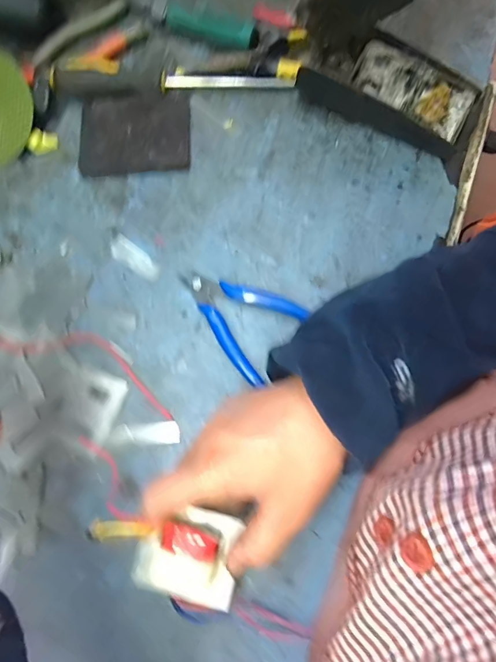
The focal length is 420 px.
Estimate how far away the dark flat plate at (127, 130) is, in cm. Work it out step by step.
Edge pixels: (80, 135), (190, 135)
True size ≈ 10.7 cm
Size in the image = 190 - 80 = 110 px
Distance = focal length · true size / size in the image = 420 · 10.7 / 110 = 40.9 cm
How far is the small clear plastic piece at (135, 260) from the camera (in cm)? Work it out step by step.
Edge pixels: (111, 242), (158, 276)
True size ≈ 5.3 cm
Size in the image = √((158 - 111)² + (276 - 242)²) = 58 px
Distance = focal length · true size / size in the image = 420 · 5.3 / 58 = 38.4 cm
